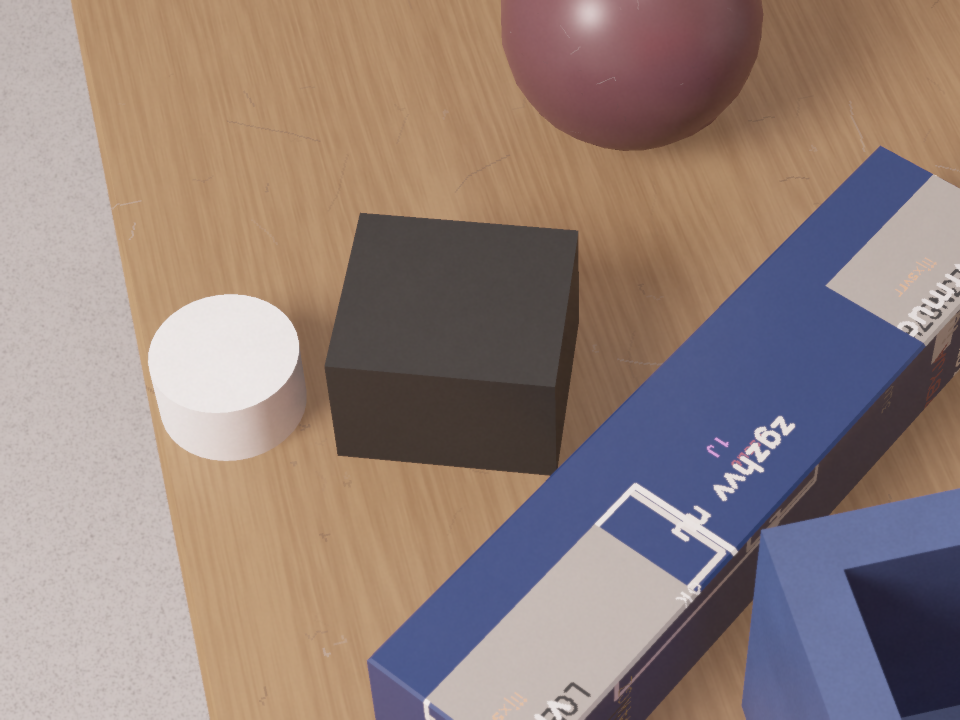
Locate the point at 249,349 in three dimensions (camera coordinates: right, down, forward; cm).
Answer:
(-6.0, -0.3, 57.7)

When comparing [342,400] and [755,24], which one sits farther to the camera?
[755,24]

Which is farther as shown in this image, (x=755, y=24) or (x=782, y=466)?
(x=755, y=24)

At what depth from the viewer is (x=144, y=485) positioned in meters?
1.393

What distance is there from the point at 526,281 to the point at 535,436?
0.129 feet

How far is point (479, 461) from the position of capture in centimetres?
57.4

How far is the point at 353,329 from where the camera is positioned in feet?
1.832

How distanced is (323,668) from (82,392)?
925mm

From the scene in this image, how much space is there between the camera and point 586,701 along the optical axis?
0.495 m

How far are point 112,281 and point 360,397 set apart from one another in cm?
96.4

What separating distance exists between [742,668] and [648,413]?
0.214 ft

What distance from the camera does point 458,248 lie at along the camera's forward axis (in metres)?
0.574

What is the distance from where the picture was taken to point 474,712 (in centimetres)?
49.5

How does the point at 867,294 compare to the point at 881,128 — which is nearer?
the point at 867,294

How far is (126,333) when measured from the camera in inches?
57.83

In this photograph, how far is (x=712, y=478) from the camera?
531 millimetres

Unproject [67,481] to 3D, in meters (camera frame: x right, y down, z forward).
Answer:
(-0.258, 0.076, 1.397)

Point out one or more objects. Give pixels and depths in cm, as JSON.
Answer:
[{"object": "block", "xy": [455, 343], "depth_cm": 55.5}]
